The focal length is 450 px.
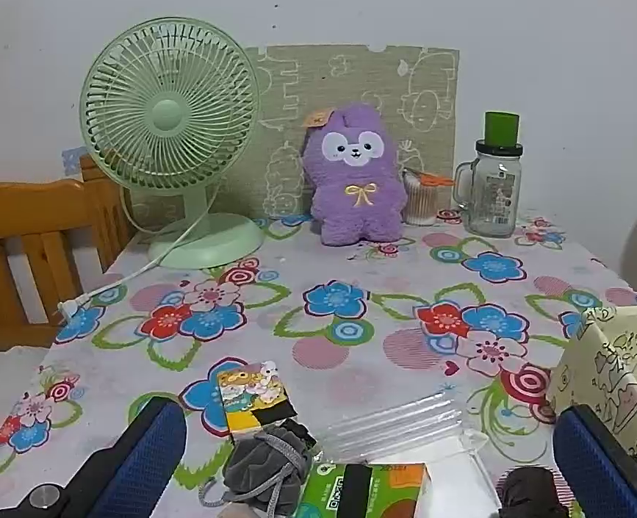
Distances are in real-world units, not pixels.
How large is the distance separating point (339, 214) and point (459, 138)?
0.282 meters

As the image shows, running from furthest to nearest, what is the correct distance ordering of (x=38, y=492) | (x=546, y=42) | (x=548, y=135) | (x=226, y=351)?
(x=548, y=135) → (x=546, y=42) → (x=226, y=351) → (x=38, y=492)

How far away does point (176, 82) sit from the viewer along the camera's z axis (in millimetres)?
475

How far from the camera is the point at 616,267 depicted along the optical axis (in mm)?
873

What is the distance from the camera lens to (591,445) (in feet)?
0.263

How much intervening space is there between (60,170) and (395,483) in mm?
758

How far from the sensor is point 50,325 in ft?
2.643

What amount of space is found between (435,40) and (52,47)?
0.658 m

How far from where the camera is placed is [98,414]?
0.347 meters

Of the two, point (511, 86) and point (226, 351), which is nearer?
point (226, 351)

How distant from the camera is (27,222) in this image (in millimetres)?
708

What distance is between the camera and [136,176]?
20.46 inches

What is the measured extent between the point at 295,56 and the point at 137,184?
1.095 ft

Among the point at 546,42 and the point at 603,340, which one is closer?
the point at 603,340

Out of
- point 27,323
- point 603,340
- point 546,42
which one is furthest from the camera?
point 27,323

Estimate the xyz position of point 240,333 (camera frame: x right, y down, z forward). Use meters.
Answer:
(-0.081, 0.076, 0.460)

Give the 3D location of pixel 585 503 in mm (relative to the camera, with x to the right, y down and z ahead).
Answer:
(59, 56, 78)

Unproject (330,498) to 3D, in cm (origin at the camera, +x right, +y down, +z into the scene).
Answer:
(0.4, 14.0, 24.0)

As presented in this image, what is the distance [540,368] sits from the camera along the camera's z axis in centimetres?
37.7

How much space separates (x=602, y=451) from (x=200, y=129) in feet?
1.660

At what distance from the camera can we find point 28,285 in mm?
782

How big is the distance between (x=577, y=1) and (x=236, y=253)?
0.750 m
